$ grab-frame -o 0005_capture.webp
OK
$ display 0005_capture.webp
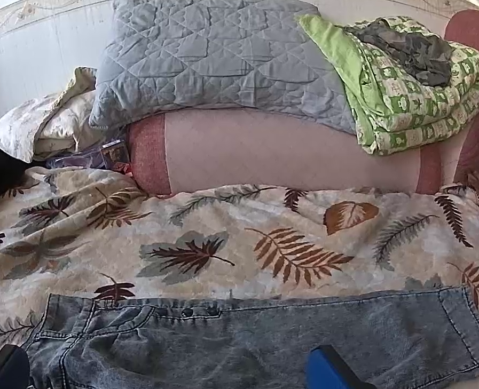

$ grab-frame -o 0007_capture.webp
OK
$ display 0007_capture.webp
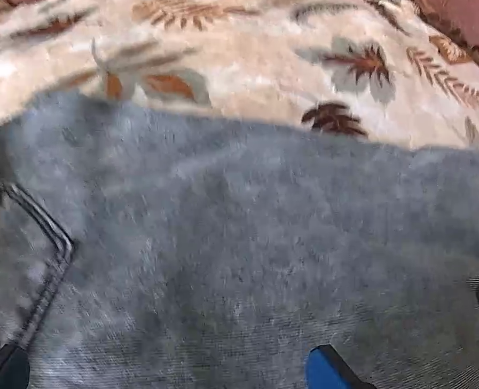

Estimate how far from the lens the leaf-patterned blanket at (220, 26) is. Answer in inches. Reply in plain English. The depth is 14 in.
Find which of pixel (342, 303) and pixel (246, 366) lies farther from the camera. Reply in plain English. Pixel (342, 303) is further.
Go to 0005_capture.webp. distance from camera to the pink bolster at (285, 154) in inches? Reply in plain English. Depth: 29 in.
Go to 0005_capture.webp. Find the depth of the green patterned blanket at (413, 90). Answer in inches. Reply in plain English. 24 in from the camera.
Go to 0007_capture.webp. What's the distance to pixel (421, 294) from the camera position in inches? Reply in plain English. Looks like 6 in.
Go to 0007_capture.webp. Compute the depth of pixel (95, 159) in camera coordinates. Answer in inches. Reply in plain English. It's about 7 in away.
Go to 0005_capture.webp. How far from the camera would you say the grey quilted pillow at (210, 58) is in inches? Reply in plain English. It's roughly 26 in from the lens.
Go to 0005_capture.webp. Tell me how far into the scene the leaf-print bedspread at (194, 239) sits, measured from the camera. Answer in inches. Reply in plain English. The camera is 22 in from the leaf-print bedspread at (194, 239).
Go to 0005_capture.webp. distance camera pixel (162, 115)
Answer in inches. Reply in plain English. Somewhere near 29 in.
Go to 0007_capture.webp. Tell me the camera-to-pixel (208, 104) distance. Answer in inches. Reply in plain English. Approximately 10 in.
